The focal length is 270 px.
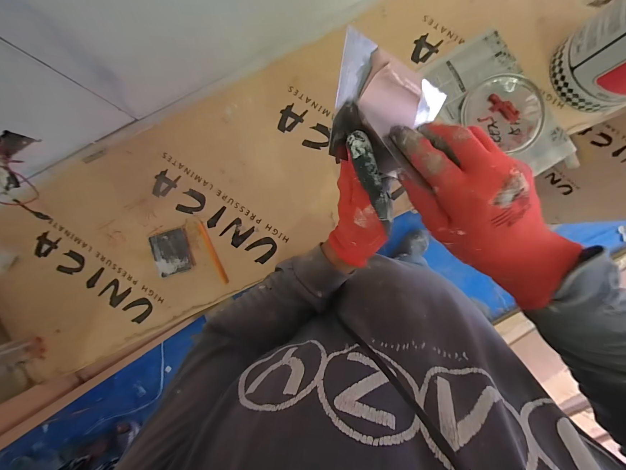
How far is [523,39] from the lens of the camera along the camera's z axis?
0.54m

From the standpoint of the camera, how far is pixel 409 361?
0.25 meters

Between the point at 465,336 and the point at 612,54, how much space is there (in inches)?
20.66

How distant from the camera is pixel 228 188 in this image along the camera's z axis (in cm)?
57.3

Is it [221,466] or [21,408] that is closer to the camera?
[221,466]

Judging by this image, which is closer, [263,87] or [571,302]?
[571,302]

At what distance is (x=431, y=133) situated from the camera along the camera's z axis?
0.23 metres

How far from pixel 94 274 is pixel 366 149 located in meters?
0.65

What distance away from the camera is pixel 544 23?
0.53m

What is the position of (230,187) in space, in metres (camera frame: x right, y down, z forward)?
(-0.172, -0.099, 0.572)

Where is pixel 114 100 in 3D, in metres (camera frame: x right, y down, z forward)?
(-0.378, -0.256, 0.520)

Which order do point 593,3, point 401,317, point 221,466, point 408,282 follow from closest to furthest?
point 221,466 → point 401,317 → point 408,282 → point 593,3

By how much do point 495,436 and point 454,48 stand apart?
2.084 ft

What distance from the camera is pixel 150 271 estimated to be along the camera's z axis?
58.1 cm

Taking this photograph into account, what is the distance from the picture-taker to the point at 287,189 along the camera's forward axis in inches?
22.97

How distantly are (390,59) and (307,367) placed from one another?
278 millimetres

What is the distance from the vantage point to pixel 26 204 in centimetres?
53.2

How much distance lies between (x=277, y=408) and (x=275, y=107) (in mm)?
533

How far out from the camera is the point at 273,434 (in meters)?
0.19

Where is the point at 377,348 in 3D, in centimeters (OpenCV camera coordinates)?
(6.2, 10.8, 26.2)

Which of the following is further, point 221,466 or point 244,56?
point 244,56

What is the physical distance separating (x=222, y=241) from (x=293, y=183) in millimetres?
194

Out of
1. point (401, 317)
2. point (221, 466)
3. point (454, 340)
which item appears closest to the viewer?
point (221, 466)
